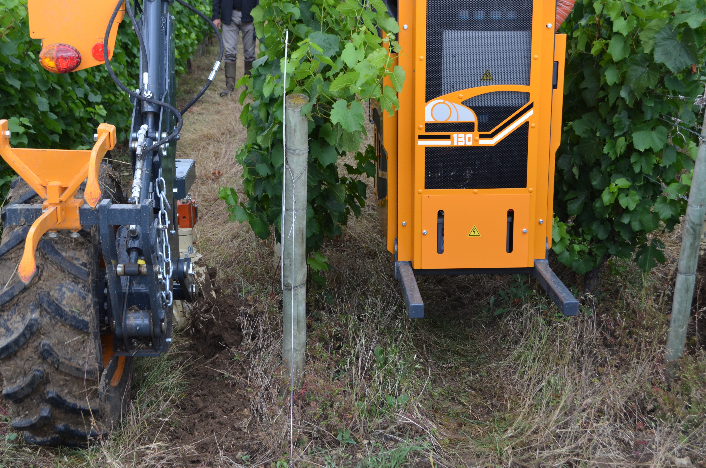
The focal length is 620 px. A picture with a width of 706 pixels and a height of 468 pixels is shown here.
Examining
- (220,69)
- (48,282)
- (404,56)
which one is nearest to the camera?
(48,282)

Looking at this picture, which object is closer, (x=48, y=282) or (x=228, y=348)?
(x=48, y=282)

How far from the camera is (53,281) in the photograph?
240 cm

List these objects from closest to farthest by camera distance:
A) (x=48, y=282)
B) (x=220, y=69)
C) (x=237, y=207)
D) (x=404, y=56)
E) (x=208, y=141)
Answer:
(x=48, y=282) < (x=404, y=56) < (x=237, y=207) < (x=208, y=141) < (x=220, y=69)

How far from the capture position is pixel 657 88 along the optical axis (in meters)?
3.39

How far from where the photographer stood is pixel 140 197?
2488mm

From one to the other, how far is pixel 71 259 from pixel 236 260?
207 centimetres

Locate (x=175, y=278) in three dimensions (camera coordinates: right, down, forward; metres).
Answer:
(-0.82, 0.20, 2.88)

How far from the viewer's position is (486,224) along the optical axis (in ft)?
10.3

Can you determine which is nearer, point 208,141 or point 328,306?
point 328,306

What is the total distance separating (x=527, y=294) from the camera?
3.83 m

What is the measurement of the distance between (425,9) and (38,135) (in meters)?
3.31

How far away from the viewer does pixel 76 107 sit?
17.4 ft

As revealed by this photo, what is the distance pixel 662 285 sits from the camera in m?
4.16

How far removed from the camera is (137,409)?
2.92m

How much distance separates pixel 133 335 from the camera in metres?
2.52

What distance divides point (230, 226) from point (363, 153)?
1926mm

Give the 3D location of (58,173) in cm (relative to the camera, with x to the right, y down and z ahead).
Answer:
(-111, -23, 234)

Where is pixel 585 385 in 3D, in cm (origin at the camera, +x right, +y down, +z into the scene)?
(118, 77, 315)

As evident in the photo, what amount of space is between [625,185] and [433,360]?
4.78ft

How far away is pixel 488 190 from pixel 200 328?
1823mm

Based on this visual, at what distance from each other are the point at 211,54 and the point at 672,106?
14.1m

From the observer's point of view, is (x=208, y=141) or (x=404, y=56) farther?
(x=208, y=141)
